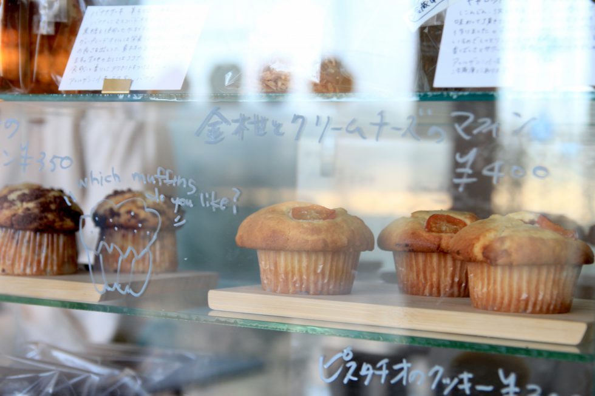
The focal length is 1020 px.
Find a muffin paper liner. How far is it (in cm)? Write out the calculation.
Location: (522, 288)
Edges: (470, 287), (573, 289)
Size in pixels = √((573 − 470)² + (289 − 287)²) = 103 px
Physical size ≈ 6.4 cm
Distance = focal length × physical size ÷ size in pixels = 1020 × 6.4 ÷ 103 = 63.4 cm
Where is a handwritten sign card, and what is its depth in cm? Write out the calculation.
Location: (135, 46)
Edges: (68, 63), (200, 30)
Size in pixels = √((200 − 68)² + (63 − 30)²) = 136 px
Physical size ≈ 9.4 cm
Distance = focal length × physical size ÷ size in pixels = 1020 × 9.4 ÷ 136 = 70.5 cm
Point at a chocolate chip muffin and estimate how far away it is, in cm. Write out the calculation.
Location: (135, 233)
Edges: (99, 202), (175, 268)
Size in pixels = √((175 − 99)² + (268 − 202)²) = 101 px
Physical size ≈ 7.5 cm
Distance = focal length × physical size ÷ size in pixels = 1020 × 7.5 ÷ 101 = 75.7 cm
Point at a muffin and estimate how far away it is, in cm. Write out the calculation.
Location: (306, 247)
Edges: (235, 237), (371, 249)
Size in pixels = √((371 − 235)² + (249 − 237)²) = 137 px
Physical size ≈ 9.1 cm
Distance = focal length × physical size ÷ size in pixels = 1020 × 9.1 ÷ 137 = 67.8 cm
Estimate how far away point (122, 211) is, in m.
0.763
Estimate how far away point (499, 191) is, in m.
0.679
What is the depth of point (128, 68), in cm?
70.4
